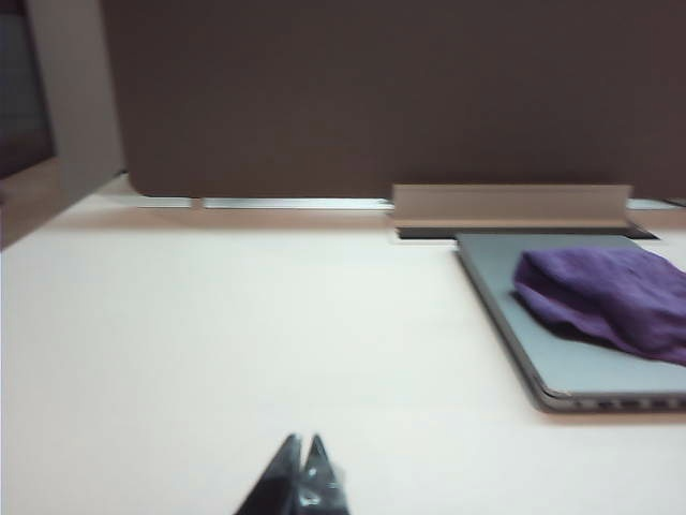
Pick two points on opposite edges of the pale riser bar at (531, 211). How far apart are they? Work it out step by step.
True size ≈ 38.0 cm
Edge pixels: (392, 211), (628, 211)
Size in pixels = 628 − 392 = 236 px
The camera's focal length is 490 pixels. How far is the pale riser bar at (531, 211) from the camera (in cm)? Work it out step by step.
Depth = focal length × true size ÷ size in pixels = 490 × 38.0 ÷ 236 = 78.9 cm
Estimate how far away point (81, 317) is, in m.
0.499
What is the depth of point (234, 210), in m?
0.836
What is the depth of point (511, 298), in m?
0.491
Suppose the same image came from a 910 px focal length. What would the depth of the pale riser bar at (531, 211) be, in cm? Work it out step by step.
Depth = focal length × true size ÷ size in pixels = 910 × 38.0 ÷ 236 = 146.5 cm
